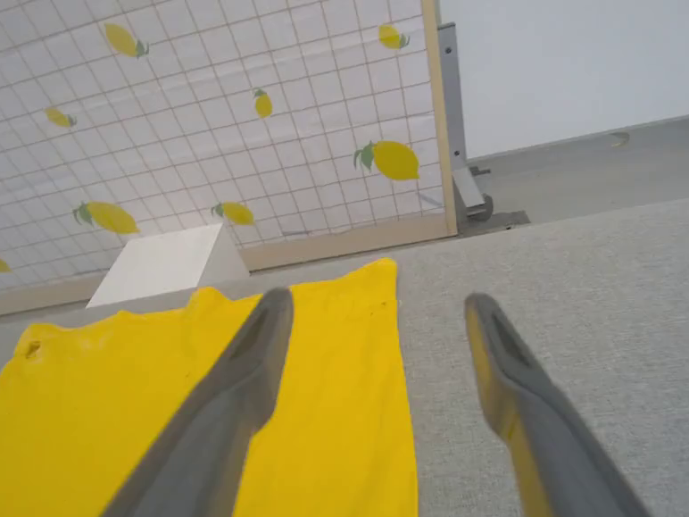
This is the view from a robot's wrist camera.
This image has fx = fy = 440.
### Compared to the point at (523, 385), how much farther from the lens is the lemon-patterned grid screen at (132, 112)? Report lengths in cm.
The distance from the camera to the lemon-patterned grid screen at (132, 112) exceeds that to the point at (523, 385) by 71.1 cm.

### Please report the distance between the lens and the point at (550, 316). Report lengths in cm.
The distance between the lens and the point at (550, 316) is 27.6 cm.

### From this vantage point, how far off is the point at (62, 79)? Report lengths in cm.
From the lens, the point at (62, 79) is about 75.3 cm away.

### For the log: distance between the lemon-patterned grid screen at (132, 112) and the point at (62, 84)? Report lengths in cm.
As the crow flies, the lemon-patterned grid screen at (132, 112) to the point at (62, 84) is 11.7 cm.

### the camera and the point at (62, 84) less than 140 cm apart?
Yes.

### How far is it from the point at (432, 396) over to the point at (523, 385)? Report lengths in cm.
distance from the point at (432, 396) to the point at (523, 385) is roughly 18.4 cm

